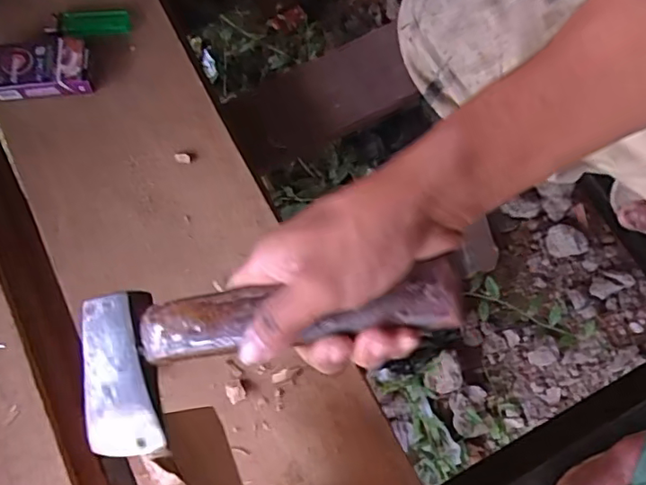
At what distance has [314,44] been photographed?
1.649m

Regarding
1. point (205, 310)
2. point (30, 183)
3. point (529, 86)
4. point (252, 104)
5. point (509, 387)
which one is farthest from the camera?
point (509, 387)

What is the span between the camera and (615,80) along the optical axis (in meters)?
0.277

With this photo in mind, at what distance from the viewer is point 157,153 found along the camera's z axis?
0.531 m

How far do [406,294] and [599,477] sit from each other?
11.33 inches

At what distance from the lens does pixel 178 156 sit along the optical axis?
20.70 inches

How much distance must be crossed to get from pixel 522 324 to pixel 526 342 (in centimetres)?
4.6

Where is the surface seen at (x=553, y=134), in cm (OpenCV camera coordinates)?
(11.6, -5.4, 28.4)

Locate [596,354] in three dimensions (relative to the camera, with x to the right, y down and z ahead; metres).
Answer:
(0.668, 0.272, 1.375)

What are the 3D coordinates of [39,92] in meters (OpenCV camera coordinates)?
(-0.265, -0.140, 0.539)

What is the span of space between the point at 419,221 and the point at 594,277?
1.357 meters

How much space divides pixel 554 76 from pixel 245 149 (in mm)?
347

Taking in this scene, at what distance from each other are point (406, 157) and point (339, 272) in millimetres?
65

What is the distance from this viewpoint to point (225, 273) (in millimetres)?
495

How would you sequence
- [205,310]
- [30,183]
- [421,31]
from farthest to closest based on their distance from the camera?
1. [30,183]
2. [421,31]
3. [205,310]

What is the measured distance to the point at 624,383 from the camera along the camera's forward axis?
676mm

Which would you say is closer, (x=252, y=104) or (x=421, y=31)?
(x=421, y=31)

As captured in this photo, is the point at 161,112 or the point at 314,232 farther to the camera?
the point at 161,112

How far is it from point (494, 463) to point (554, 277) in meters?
0.919

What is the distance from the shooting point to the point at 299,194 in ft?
4.795

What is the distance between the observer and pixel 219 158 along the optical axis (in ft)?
1.734

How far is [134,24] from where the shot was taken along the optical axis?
574 millimetres

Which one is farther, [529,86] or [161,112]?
[161,112]
